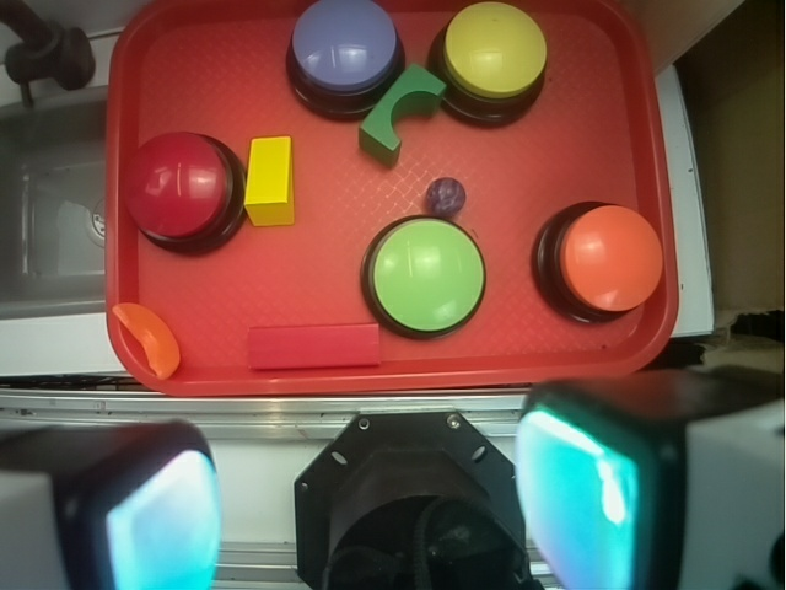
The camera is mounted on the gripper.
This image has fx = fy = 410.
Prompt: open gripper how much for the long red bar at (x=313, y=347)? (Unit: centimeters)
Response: approx. 2.8 cm

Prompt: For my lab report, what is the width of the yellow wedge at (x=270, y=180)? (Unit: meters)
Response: approx. 0.032 m

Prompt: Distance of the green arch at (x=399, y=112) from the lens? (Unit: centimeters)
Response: approx. 28.3 cm

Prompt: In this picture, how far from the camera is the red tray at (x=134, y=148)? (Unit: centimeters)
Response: approx. 29.3 cm

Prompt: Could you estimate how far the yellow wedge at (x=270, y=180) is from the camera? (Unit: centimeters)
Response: approx. 27.5 cm

